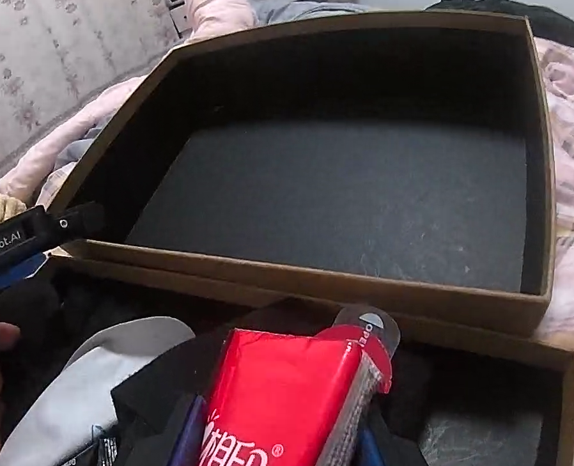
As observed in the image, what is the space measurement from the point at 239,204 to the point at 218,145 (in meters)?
0.068

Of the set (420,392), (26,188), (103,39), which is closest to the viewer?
(420,392)

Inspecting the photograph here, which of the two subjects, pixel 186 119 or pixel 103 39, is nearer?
pixel 186 119

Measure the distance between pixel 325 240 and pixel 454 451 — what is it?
0.118 m

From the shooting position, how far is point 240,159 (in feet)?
0.867

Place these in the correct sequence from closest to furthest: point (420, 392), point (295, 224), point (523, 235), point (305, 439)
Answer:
point (305, 439)
point (420, 392)
point (523, 235)
point (295, 224)

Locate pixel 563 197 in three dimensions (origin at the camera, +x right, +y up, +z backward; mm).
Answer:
(148, 26, -174)

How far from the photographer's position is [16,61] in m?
1.143

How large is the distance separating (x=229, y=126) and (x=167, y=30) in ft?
6.358

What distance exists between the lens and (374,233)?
0.636 feet

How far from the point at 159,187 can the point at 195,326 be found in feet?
0.416

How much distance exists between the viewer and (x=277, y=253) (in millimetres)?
206

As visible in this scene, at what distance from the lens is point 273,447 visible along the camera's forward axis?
3.39 inches

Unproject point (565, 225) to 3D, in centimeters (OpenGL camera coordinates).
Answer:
(14.0, 1.1, -16.3)

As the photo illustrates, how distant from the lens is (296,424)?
8.9 centimetres

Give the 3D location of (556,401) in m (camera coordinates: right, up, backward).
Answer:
(0.108, -0.060, -0.118)

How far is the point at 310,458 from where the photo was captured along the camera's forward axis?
0.273ft

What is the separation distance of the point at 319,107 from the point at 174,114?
0.354 ft

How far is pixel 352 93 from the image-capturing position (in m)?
0.264

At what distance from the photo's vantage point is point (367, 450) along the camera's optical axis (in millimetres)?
85

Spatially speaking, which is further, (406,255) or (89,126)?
(89,126)

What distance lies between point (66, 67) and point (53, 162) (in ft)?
4.296

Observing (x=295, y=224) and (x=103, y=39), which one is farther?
(x=103, y=39)
